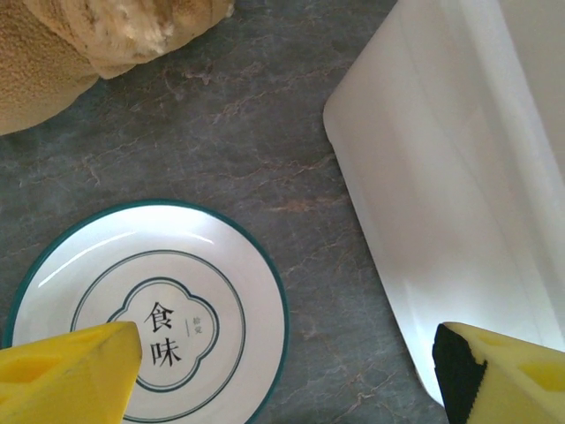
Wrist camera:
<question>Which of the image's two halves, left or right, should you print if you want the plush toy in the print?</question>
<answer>left</answer>
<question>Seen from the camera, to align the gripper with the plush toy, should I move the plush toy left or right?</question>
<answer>right</answer>
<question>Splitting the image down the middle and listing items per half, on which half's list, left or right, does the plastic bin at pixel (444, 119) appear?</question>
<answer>right</answer>
